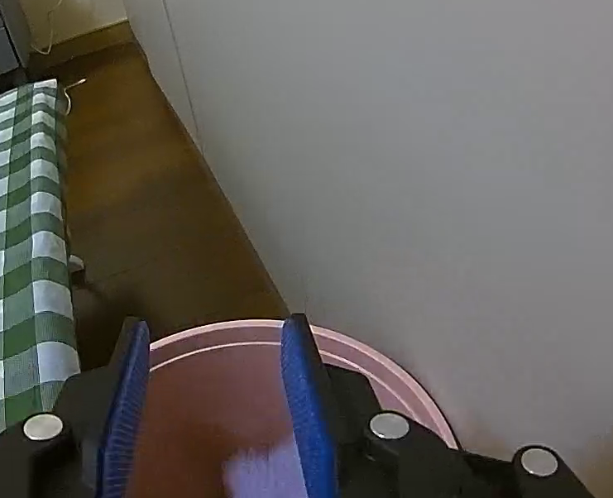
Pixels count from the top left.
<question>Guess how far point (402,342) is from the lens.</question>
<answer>310 mm</answer>
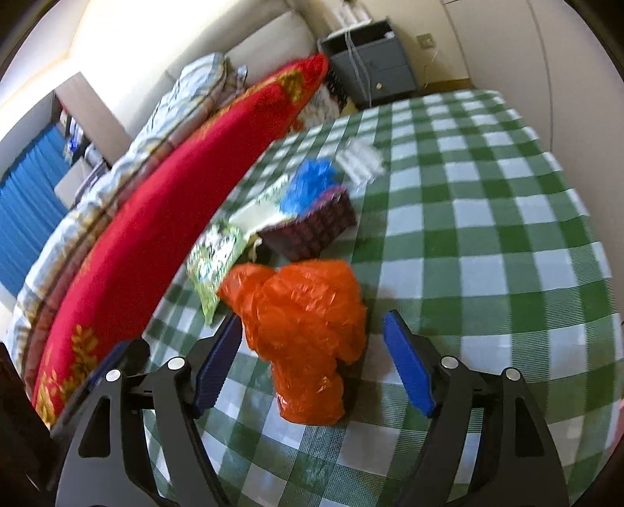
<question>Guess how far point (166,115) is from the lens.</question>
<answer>690 mm</answer>
